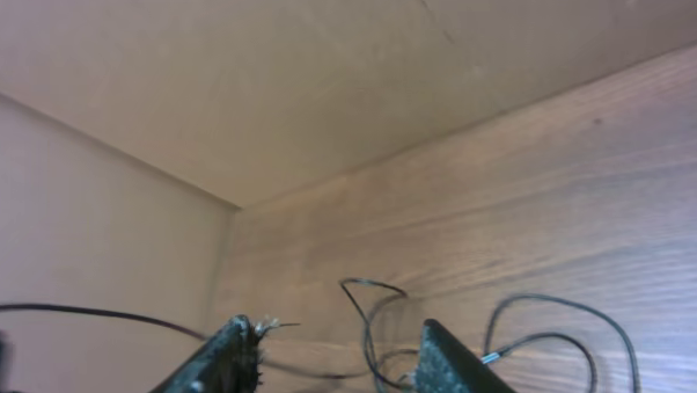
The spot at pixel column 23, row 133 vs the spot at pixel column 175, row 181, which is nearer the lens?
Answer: spot at pixel column 23, row 133
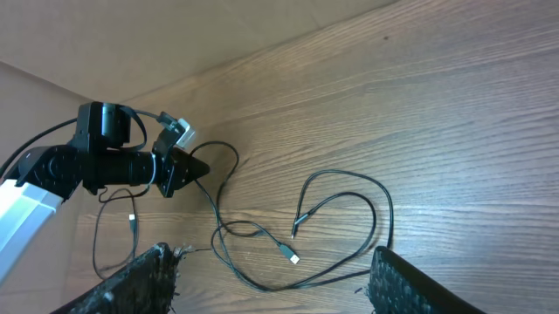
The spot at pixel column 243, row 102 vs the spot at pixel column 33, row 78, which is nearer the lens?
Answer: spot at pixel column 243, row 102
